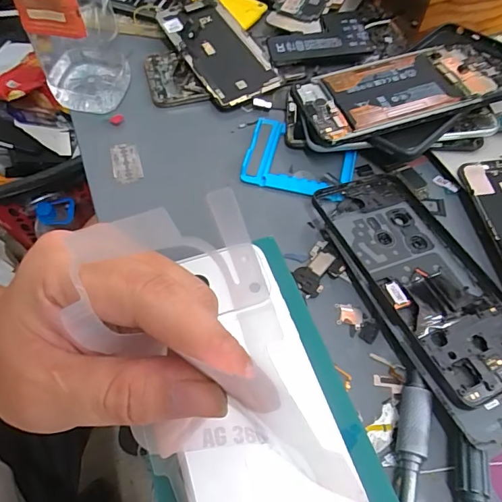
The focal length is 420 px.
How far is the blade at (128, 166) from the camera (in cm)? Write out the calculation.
Opposite edges: (122, 143), (129, 183)
True size ≈ 3.2 cm
Size in the image = sqrt((129 - 122)^2 + (183 - 143)^2) = 41 px
Distance from the camera = focal length * true size / size in the image = 420 * 3.2 / 41 = 32.8 cm
